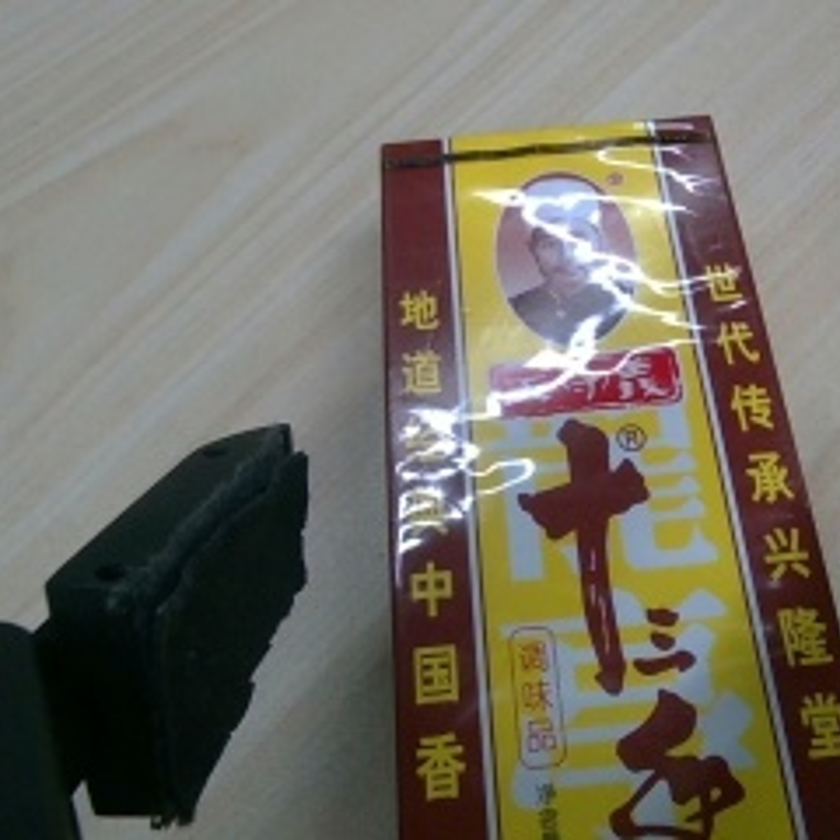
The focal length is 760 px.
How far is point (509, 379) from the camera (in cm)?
11.4
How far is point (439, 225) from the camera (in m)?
0.125
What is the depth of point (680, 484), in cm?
10.7
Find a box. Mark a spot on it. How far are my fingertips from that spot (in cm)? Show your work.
Where the fingertips would meet: at (593, 470), depth ≈ 11.4 cm
Box: at (628, 701), depth ≈ 9.6 cm
Ahead = object depth − fingertip depth = 9.6 − 11.4 = -1.8 cm
Right of the fingertips ≈ 0.3 cm
Down from the fingertips ≈ 2.8 cm
Distance = √(ahead² + right² + down²) = √((-1.8)² + 0.3² + 2.8²) = 3.3 cm
